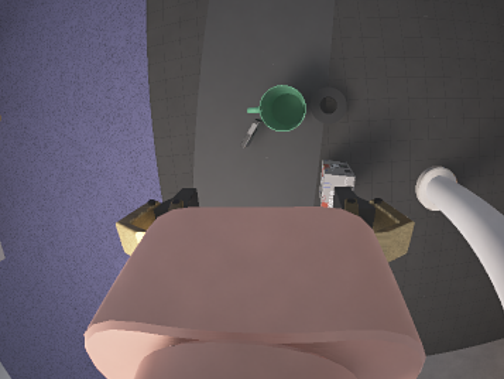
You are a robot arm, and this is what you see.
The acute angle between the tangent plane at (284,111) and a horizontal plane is 0°.
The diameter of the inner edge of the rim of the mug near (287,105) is 0.074 m.
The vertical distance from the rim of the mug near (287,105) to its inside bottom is 0.087 m.
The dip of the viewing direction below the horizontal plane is 71°.
